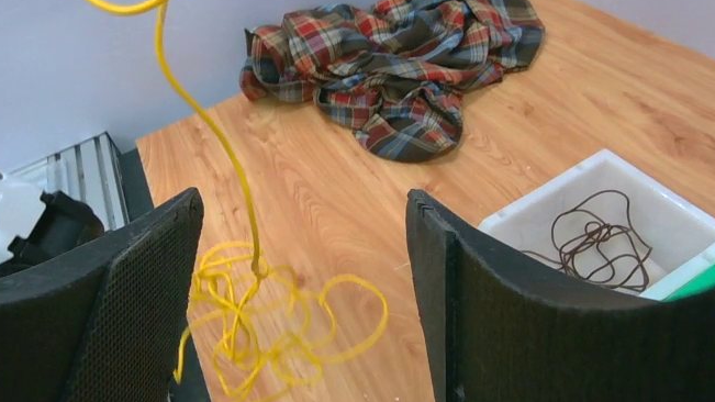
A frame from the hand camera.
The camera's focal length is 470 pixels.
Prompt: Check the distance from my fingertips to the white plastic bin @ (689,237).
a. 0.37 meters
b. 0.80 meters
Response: a.

